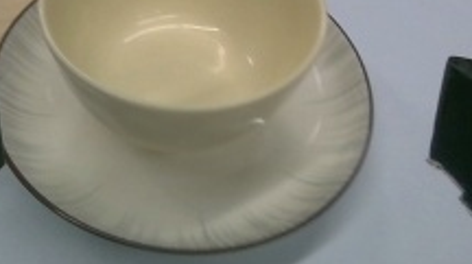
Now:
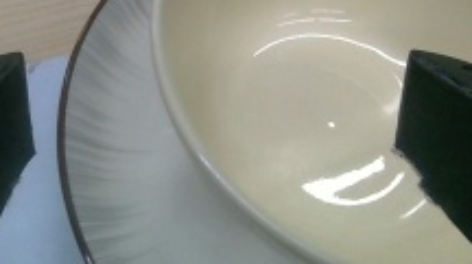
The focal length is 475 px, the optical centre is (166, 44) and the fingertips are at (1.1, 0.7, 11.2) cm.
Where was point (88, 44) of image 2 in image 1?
[8, 46]
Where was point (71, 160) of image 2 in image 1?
[1, 114]
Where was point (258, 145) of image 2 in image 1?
[136, 91]
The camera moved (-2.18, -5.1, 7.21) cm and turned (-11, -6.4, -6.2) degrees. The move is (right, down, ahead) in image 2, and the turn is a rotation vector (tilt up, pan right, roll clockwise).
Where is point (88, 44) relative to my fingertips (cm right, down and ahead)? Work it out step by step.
In image 1: (8, 46)
Lens distortion: small
Without the rotation = (8, 46) rotated by (11, 6.4, 6.2) degrees = (68, -59)
Parallax in y = -59 - 44 = -103 px
Pixels from centre = -59 - 44 = -103 px
Depth = (focal length * move down - pixels from centre * move ahead) / parallax = (475 * (-5.1) - (-103) * 7.21) / (-103) = (-2422.5 - (-742.63)) / (-103) = -1679.87 / (-103) = 16.3 cm
Right of the camera = (x - centre x) * depth / focal length = (88 - 166) * 16.3 / 475 = -2.7 cm
Down from the camera = (y - centre y) * depth / focal length = (44 - 44) * 16.3 / 475 = 0.0 cm
Offset = (right, down, depth) - fingertips = (-2.7, 0.0, 16.3) - (1.1, 0.7, 11.2) = (-3.8, -0.7, 5.1) cm
Is that point where the fingertips would close? no
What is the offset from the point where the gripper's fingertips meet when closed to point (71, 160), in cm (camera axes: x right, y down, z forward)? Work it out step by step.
In image 1: (1, 114)
Lens distortion: small
Without the rotation = (1, 114) rotated by (11, 6.4, 6.2) degrees = (58, 7)
Parallax in y = 7 - 160 = -153 px
Pixels from centre = 7 - 44 = -37 px
Depth = (focal length * move down - pixels from centre * move ahead) / parallax = (475 * (-5.1) - (-37) * 7.21) / (-153) = (-2422.5 - (-266.77)) / (-153) = -2155.73 / (-153) = 14.1 cm
Right of the camera = (x - centre x) * depth / focal length = (71 - 166) * 14.1 / 475 = -2.8 cm
Down from the camera = (y - centre y) * depth / focal length = (160 - 44) * 14.1 / 475 = 3.4 cm
Offset = (right, down, depth) - fingertips = (-2.8, 3.4, 14.1) - (1.1, 0.7, 11.2) = (-3.9, 2.7, 2.9) cm
Is that point where the fingertips would close? no
